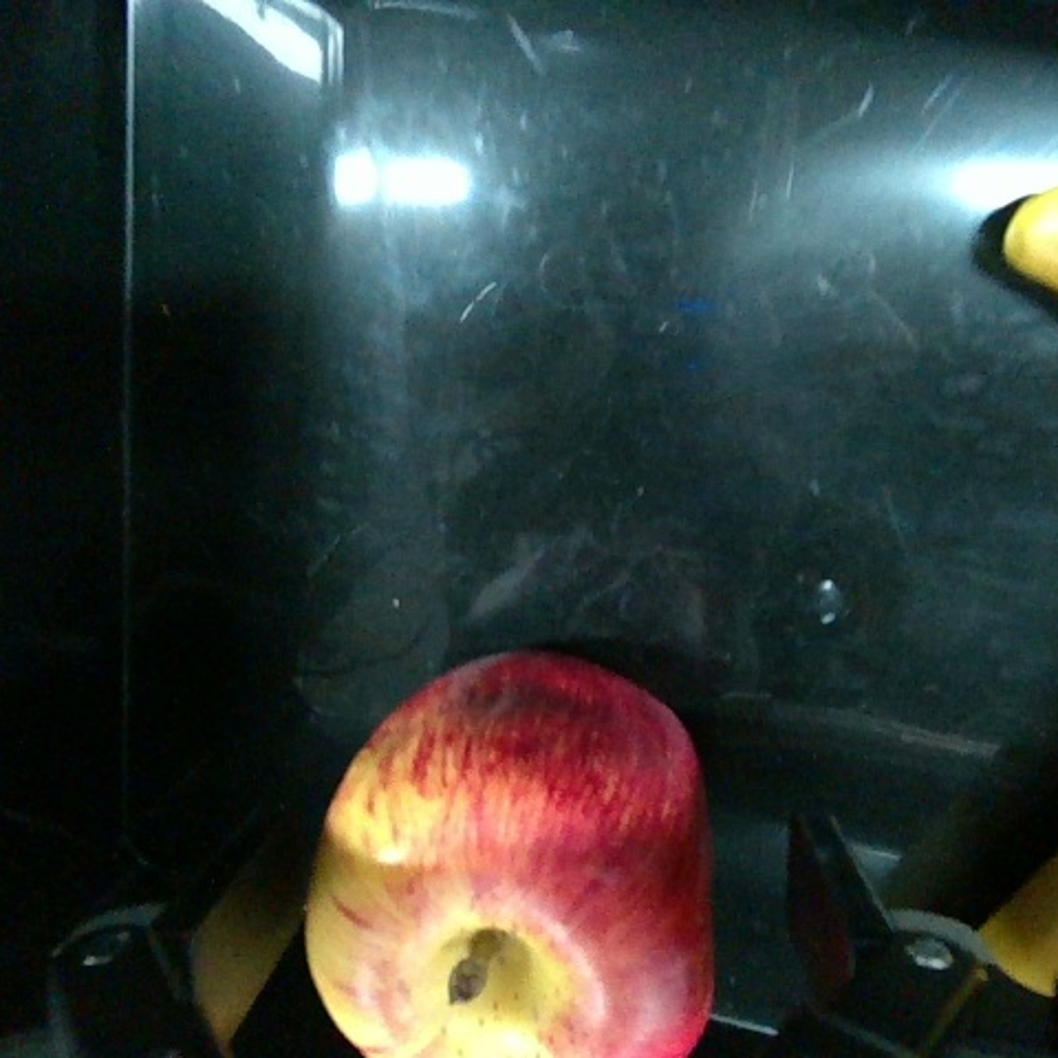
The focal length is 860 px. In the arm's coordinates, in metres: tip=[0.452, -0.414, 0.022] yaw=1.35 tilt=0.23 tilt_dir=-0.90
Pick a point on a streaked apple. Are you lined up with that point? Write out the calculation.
Streaked apple: at (510, 898)
Spot straight below the gripper: (544, 861)
Gap right in the picture ≈ 0.003 m
Gap up in the picture ≈ 0.021 m (as if seen from straight overhead; perspective puts the point's pixel below the landing spot)
Picture right, in the arm's axes = (cos(yaw), sin(yaw)) = (cos(1.35), sin(1.35)) = (0.219, 0.976)
Picture up, in the arm's axes = (-sin(yaw), cos(yaw)) = (-0.976, 0.219)
Move = gap right × picture right + gap up × picture up = 0.003 × (0.219, 0.976) + 0.021 × (-0.976, 0.219) = (-0.020, 0.008) m
Target = tip + move = (0.452, -0.414) + (-0.020, 0.008) = (0.432, -0.406) m
Length of the move = √((-0.020)² + 0.008²) = 0.022 m
Lined up (within 0.02 m)? 0.022 ≥ 0.02, so no
